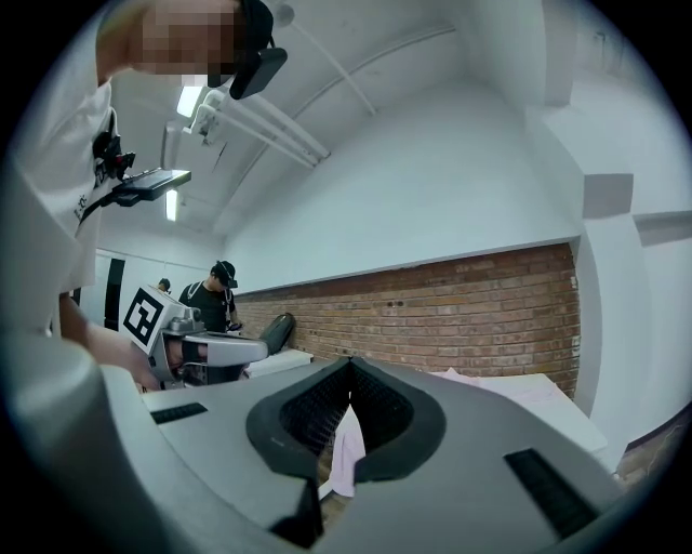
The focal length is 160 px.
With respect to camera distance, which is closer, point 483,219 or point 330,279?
point 483,219

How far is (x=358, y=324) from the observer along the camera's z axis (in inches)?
45.83

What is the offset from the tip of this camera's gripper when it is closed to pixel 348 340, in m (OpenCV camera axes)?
(-0.009, 0.399, 1.087)

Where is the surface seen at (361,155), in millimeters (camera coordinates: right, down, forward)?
(92, -1068, 1188)

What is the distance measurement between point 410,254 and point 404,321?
16.27 inches

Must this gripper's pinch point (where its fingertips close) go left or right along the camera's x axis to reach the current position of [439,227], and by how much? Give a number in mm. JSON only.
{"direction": "right", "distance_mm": 483}

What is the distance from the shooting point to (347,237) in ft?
3.788

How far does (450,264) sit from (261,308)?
2.254 metres

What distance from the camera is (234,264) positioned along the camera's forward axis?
273.5 cm

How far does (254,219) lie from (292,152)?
4.574ft

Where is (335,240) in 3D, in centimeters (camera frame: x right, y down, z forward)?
(-11.5, -30.5, 122.2)

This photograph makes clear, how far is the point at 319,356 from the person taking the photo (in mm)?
1342

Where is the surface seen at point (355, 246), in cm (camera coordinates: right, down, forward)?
(3.0, -23.7, 110.5)

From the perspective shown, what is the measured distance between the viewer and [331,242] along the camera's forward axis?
1245mm

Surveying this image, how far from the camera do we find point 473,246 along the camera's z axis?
0.683 metres

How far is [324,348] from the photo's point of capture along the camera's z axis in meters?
1.317

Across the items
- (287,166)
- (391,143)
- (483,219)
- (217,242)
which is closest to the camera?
(483,219)

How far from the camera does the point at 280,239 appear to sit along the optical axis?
172.9cm

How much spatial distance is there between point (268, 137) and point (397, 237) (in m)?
1.729

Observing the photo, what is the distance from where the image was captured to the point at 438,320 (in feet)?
2.814

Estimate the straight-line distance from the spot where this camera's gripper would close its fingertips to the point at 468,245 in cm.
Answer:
86.6

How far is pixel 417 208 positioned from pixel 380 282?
0.536 meters

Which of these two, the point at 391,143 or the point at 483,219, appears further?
the point at 391,143

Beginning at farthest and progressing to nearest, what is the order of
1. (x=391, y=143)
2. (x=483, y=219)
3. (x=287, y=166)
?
(x=287, y=166)
(x=391, y=143)
(x=483, y=219)

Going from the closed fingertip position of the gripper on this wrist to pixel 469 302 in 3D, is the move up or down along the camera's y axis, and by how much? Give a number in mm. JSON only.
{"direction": "down", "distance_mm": 66}

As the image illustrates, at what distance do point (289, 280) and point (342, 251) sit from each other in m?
0.675

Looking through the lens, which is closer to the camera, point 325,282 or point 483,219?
point 483,219
